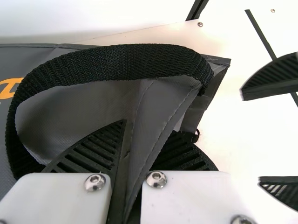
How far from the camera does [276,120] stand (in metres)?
0.438

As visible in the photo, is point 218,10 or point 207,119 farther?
point 218,10

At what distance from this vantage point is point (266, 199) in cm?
38.1

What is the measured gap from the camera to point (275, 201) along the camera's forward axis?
1.256 feet

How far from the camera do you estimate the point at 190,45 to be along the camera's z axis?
1.466 ft

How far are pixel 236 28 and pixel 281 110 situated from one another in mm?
246

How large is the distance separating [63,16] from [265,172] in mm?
518

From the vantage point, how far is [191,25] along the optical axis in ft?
1.519

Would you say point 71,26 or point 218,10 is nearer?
point 71,26

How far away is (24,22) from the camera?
1.005 feet

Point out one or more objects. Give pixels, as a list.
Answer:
- black carrying strap (125, 63)

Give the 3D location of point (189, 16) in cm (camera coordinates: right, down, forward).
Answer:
(10.2, -23.3, 45.3)

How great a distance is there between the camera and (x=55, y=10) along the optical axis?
30.6 centimetres

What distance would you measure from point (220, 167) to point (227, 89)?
7.25 inches

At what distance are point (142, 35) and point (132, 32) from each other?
0.025m

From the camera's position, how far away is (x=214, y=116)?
0.409m

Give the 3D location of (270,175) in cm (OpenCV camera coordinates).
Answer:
(26.7, 14.5, 39.6)

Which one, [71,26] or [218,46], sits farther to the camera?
[218,46]
